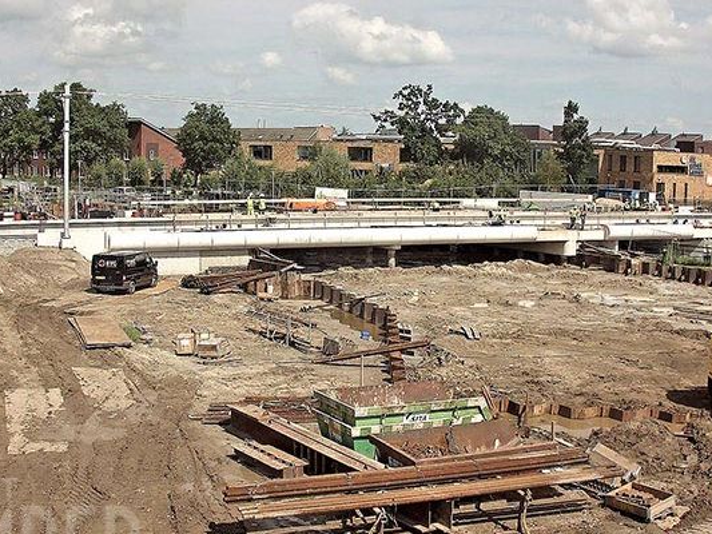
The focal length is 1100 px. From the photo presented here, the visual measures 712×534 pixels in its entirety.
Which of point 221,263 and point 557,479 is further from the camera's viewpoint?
point 221,263

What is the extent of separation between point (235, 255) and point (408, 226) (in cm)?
1111

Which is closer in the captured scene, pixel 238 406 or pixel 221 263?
pixel 238 406

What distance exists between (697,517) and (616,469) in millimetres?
1696

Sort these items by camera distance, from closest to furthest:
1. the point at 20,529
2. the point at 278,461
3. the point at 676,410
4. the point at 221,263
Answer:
1. the point at 20,529
2. the point at 278,461
3. the point at 676,410
4. the point at 221,263

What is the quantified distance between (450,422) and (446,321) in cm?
2042

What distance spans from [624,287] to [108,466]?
1433 inches

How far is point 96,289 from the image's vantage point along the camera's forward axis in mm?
43500

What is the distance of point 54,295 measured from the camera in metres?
43.2

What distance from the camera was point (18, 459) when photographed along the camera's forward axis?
20.3 m

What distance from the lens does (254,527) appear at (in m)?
16.8

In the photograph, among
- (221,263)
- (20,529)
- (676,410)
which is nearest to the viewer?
(20,529)

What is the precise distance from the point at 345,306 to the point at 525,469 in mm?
24358

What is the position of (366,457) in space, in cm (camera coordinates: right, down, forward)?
(19, 331, 1920)

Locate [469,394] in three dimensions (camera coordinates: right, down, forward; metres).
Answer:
(2.46, 2.76, 23.91)

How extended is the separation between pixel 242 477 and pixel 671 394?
43.5 feet

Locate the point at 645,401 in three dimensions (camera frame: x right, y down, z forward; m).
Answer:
(7.24, 3.35, 27.57)

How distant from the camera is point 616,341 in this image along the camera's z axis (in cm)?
3697

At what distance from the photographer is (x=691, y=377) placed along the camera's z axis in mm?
31128

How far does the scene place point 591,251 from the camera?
6205cm

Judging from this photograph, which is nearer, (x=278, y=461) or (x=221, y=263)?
(x=278, y=461)

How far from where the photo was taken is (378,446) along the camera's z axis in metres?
19.2

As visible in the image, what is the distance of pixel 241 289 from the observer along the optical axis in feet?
153
